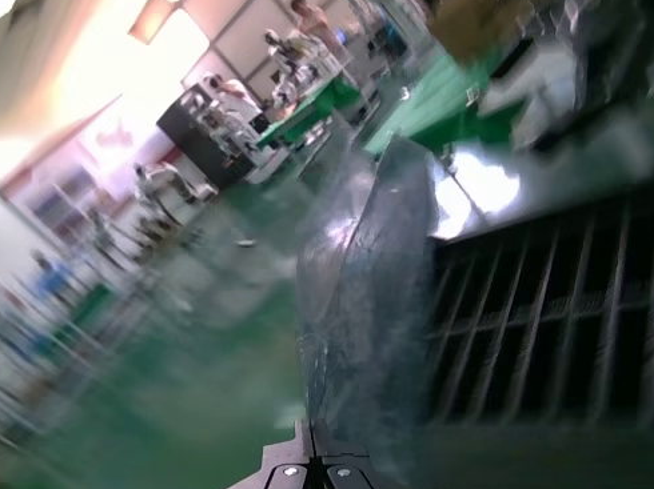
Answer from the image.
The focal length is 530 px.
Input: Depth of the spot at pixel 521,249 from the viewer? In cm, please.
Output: Depth: 67.1 cm.
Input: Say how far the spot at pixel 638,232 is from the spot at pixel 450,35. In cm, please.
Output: Somewhere around 161.5 cm.
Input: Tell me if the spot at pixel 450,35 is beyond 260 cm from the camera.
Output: no
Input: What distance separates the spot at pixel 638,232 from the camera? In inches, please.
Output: That's 22.4 in.
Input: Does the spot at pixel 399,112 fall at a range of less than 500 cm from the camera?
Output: yes
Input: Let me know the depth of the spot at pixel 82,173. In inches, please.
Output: 308.8 in or so.
